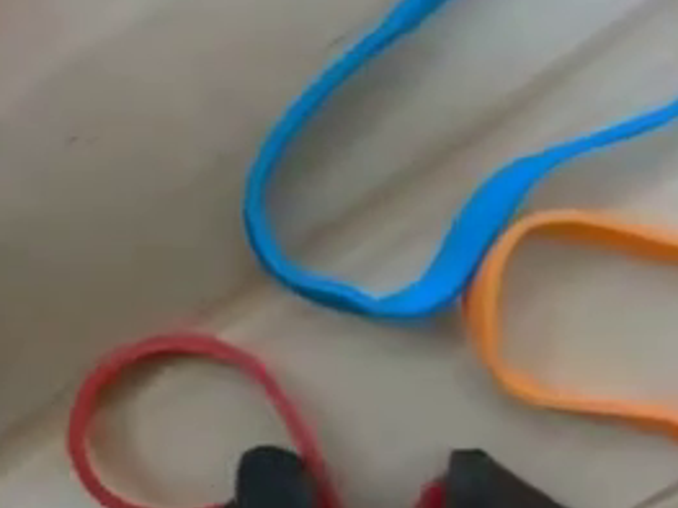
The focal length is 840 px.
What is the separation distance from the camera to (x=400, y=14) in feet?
0.297

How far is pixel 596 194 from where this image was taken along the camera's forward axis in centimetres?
9.8

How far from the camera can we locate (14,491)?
100 millimetres

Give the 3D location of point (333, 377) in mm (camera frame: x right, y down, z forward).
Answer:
(-1, 15, 100)

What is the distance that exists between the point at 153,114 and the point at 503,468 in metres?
0.058

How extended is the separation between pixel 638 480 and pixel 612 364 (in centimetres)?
1.7

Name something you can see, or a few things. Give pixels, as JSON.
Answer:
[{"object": "thin twisted red band", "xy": [295, 426]}, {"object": "blue band", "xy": [555, 101]}]

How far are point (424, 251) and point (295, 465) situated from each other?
3.0cm

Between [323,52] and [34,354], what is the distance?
4.8 centimetres

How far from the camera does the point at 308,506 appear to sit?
89 mm

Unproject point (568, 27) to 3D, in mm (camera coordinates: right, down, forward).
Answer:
(24, -24, 94)

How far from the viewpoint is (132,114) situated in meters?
0.092

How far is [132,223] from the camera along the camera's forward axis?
94 mm

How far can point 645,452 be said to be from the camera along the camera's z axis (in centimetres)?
10.5

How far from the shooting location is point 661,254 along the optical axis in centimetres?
9.9
